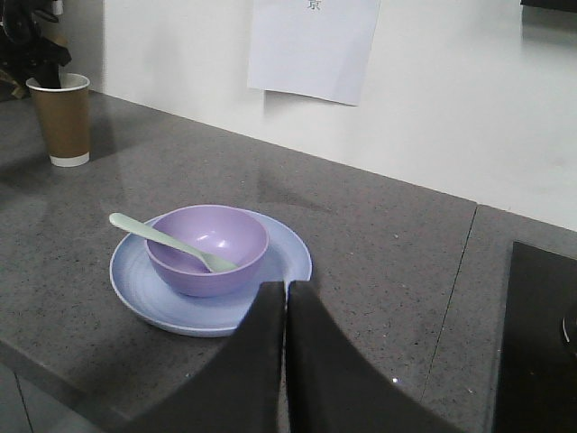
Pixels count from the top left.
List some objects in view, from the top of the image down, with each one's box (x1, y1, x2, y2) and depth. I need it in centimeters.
1. white paper sheet: [248, 0, 380, 106]; 76.8 cm
2. brown paper cup: [26, 73, 90, 167]; 68.2 cm
3. purple bowl: [145, 205, 269, 297]; 56.0 cm
4. light blue plate: [110, 210, 312, 337]; 55.3 cm
5. light green spoon: [109, 213, 238, 272]; 51.6 cm
6. black stove: [493, 243, 577, 433]; 42.9 cm

